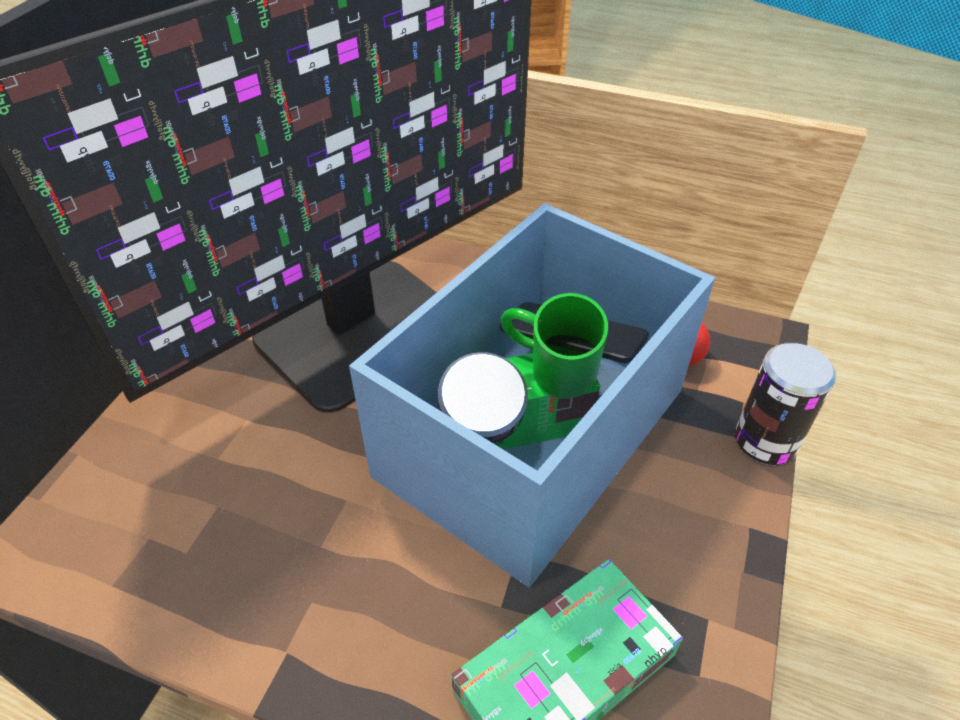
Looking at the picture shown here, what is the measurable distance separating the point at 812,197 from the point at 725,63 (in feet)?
6.400

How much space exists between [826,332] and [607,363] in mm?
1136

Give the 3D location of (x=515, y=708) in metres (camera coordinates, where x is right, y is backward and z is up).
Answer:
(0.027, -0.580, -0.270)

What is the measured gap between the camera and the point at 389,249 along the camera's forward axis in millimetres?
860

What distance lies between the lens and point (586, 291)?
0.837 metres

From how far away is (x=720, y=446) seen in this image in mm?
799

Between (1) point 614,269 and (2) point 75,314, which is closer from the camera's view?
(1) point 614,269

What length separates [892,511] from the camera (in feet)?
4.766

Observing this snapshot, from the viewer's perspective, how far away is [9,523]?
0.735m

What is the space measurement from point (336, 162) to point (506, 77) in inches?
9.11

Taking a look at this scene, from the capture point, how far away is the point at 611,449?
70.2 cm

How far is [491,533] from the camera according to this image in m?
0.670

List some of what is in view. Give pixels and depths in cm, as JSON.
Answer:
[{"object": "box", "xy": [570, 655], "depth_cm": 60.8}, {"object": "can", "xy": [484, 395], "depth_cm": 70.0}]

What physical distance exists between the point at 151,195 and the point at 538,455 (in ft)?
1.449

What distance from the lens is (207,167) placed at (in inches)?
25.33

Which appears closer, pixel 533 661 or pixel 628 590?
pixel 533 661

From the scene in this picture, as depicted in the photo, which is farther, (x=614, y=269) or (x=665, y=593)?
(x=614, y=269)

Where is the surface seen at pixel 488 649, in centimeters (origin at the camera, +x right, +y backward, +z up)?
(0.7, -61.2, -23.6)
